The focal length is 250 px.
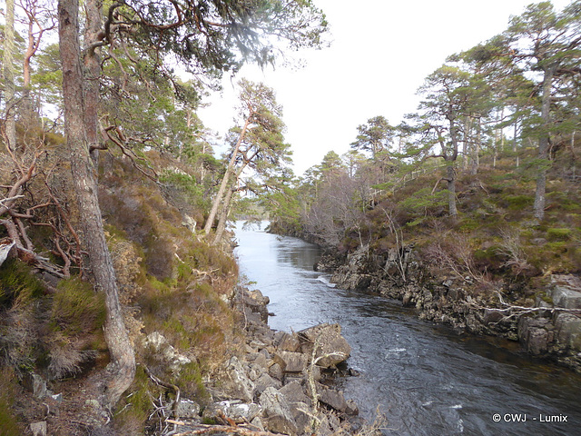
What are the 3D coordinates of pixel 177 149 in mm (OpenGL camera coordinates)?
(-3707, 2248, -8055)

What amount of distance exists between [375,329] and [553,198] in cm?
1529

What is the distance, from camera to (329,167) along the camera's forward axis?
166 ft

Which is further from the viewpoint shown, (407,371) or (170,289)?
(407,371)

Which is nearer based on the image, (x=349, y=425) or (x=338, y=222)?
(x=349, y=425)

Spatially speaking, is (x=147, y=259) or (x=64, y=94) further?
(x=147, y=259)

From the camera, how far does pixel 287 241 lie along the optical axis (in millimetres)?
54562

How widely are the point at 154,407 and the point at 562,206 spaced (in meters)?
22.8

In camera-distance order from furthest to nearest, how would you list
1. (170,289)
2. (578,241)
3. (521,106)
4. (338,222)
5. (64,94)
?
(338,222), (521,106), (578,241), (170,289), (64,94)

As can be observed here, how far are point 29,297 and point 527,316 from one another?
53.7 feet

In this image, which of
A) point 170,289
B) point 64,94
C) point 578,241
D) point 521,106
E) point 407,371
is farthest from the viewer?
point 521,106

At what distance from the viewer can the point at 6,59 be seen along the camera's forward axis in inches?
376

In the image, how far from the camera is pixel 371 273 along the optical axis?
71.2ft

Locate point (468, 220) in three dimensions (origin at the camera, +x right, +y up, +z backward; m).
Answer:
(13.38, -0.17, -18.42)

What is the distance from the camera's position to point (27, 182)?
448cm

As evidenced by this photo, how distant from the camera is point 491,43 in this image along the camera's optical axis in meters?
16.1

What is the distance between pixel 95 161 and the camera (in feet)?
17.2

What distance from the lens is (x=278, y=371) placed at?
28.0 ft

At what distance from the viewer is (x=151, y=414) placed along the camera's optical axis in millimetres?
4129

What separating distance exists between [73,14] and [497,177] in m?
21.4

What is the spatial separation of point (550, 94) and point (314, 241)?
126 ft

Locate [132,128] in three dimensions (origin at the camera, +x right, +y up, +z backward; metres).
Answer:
(-5.02, 2.85, -7.82)

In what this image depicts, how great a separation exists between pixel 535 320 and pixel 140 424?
47.0ft
